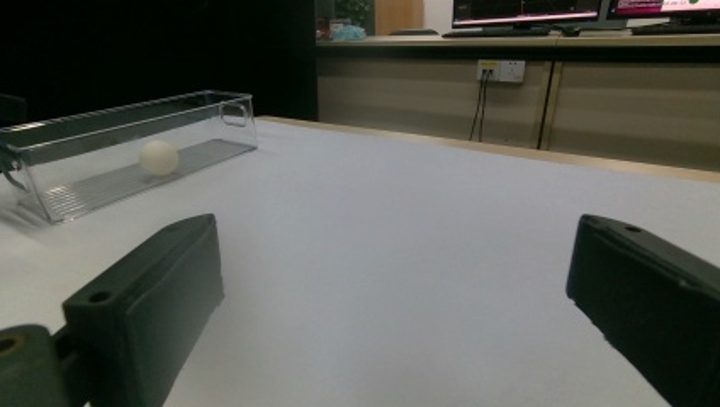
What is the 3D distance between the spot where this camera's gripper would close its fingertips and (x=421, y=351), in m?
0.108

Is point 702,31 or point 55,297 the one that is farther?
point 702,31

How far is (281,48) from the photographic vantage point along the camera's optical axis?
1.183m

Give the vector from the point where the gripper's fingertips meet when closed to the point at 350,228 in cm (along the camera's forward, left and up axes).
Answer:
(19.3, 1.6, -1.4)

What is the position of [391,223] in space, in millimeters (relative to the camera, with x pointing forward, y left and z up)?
(310, -27, -17)

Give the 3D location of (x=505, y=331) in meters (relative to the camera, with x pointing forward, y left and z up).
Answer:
(0.199, -0.079, -0.070)

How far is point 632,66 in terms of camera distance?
123.5 centimetres

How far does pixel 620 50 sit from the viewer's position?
4.057 feet

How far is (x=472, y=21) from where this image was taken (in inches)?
67.79

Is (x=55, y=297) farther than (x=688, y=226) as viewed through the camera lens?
No

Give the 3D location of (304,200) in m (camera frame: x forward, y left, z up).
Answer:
(0.356, 0.052, 0.002)

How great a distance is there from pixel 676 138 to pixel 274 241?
1.501 m

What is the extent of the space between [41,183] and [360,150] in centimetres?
32.6

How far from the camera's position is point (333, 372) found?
0.182 metres

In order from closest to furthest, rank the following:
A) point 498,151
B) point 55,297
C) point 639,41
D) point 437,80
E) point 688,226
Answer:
point 55,297, point 688,226, point 498,151, point 639,41, point 437,80

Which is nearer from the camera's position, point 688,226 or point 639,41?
point 688,226

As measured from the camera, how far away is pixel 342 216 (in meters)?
0.324

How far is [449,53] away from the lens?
1511 millimetres

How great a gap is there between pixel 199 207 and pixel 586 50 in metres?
1.435

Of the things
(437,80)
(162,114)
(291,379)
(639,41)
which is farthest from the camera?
(437,80)

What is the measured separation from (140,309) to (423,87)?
1.678 metres

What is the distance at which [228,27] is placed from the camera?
1.039 metres

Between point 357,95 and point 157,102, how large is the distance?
142.4 centimetres

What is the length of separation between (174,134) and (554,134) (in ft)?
4.669

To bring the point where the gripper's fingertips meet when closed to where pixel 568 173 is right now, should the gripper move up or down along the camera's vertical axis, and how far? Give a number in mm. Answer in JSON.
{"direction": "up", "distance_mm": 37}

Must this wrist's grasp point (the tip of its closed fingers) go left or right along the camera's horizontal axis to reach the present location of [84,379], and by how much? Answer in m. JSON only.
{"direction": "left", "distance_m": 0.054}

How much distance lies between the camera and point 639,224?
0.947ft
